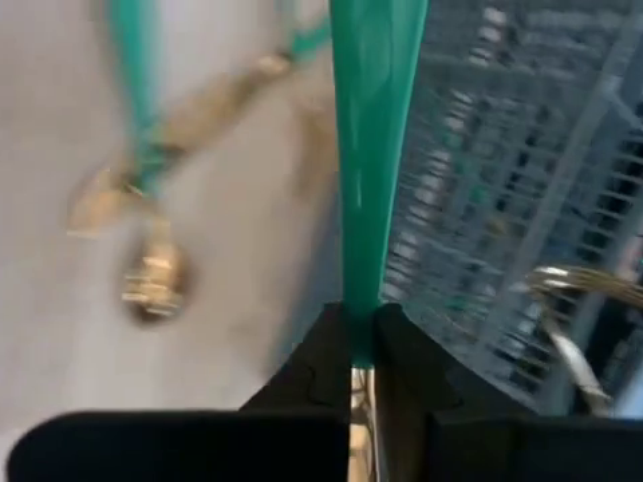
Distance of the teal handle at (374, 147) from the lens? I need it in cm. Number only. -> 8.0
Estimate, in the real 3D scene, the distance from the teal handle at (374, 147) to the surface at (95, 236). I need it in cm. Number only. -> 15.4
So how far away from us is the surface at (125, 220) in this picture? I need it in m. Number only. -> 0.194
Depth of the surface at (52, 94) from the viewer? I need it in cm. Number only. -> 15.7
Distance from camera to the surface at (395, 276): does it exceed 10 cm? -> Yes
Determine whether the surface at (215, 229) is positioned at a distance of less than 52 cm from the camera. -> Yes
